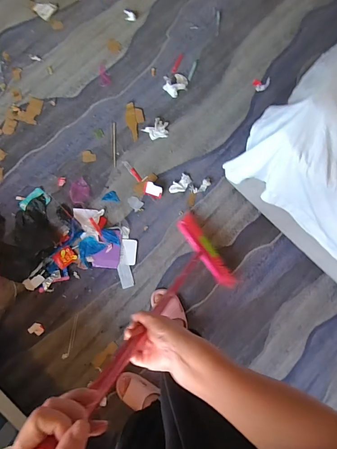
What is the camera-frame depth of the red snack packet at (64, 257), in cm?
114.0
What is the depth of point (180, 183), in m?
1.218
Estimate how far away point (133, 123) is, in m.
1.251
